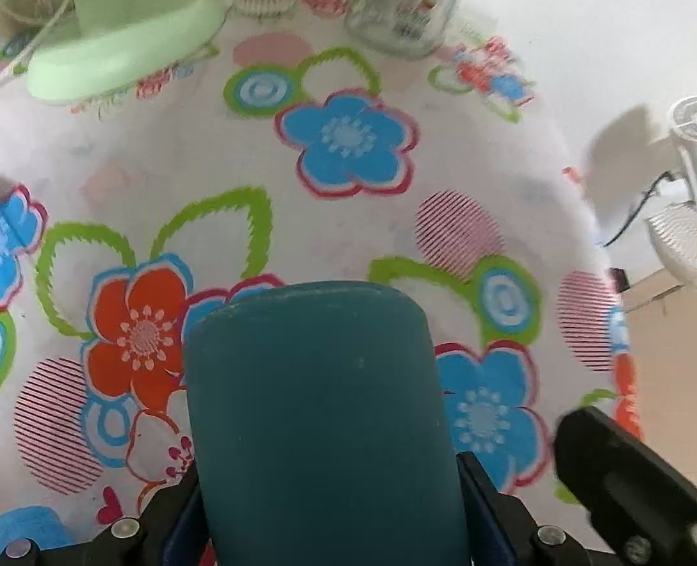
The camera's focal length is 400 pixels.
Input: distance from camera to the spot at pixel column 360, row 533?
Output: 66 millimetres
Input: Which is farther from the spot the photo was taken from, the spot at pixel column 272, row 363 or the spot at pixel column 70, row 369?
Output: the spot at pixel column 70, row 369
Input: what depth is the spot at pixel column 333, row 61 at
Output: 253 millimetres
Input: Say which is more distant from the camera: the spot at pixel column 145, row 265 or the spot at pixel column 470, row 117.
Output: the spot at pixel column 470, row 117
